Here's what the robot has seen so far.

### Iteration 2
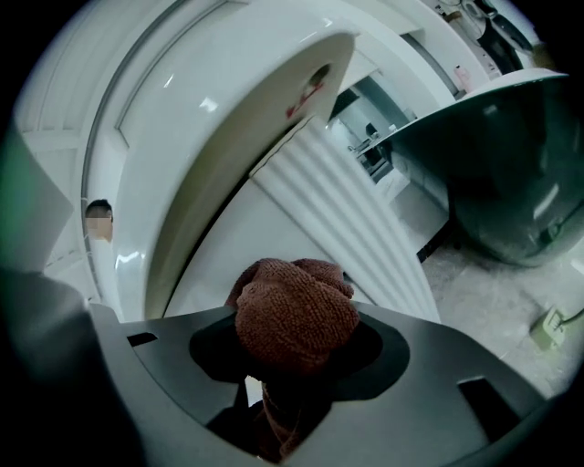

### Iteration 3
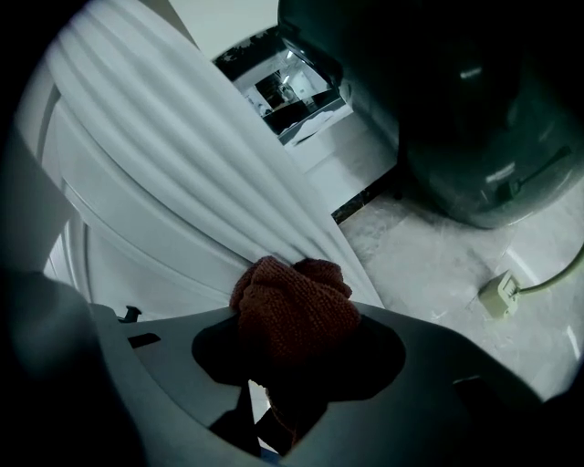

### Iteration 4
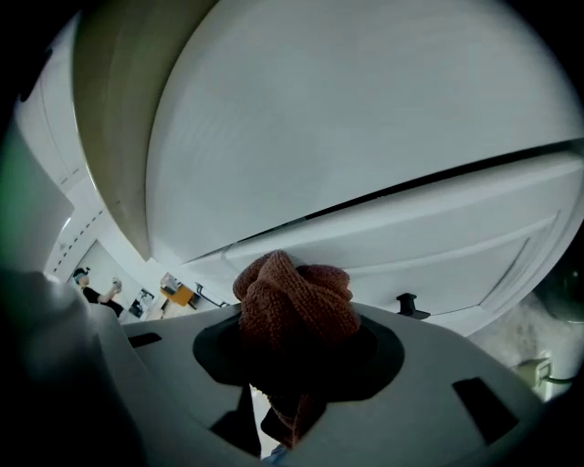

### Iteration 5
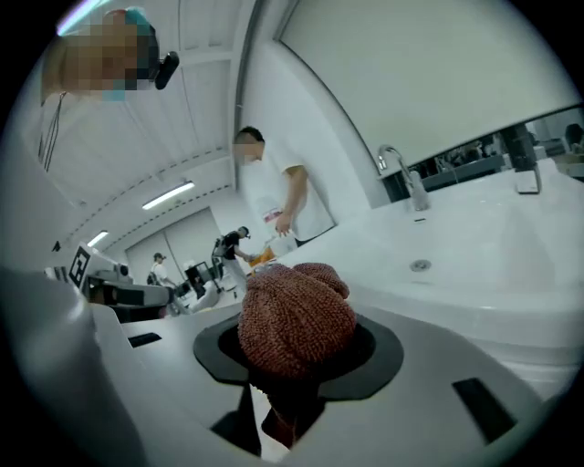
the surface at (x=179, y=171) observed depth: 205.1 cm
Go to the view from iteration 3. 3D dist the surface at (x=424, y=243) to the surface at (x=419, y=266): 10.0 cm
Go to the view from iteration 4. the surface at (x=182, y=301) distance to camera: 142.8 cm
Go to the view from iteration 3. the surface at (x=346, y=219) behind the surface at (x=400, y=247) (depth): 22.1 cm
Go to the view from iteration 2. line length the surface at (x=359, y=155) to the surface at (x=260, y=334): 133.8 cm
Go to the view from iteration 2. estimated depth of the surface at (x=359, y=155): 103.8 cm
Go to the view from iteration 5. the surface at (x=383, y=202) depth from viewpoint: 71.4 cm
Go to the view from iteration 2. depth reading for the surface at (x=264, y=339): 5.5 cm
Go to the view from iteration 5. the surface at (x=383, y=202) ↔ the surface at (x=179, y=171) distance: 321.9 cm
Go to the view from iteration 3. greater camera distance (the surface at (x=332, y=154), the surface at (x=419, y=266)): The surface at (x=332, y=154)
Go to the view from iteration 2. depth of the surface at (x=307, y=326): 5.7 cm
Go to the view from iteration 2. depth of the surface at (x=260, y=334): 5.5 cm
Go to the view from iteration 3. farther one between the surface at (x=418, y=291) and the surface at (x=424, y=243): The surface at (x=424, y=243)
